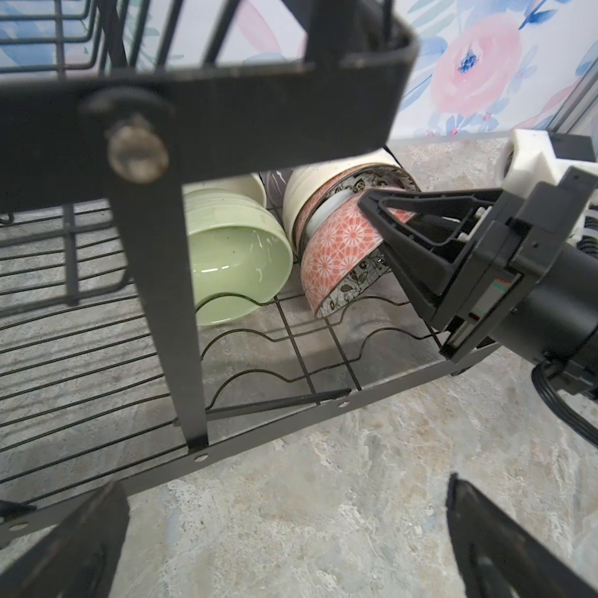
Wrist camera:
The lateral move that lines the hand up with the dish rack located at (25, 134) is 3.5 centimetres left.
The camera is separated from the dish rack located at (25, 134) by 4.4 centimetres.
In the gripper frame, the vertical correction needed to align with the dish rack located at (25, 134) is 8.7 centimetres up.
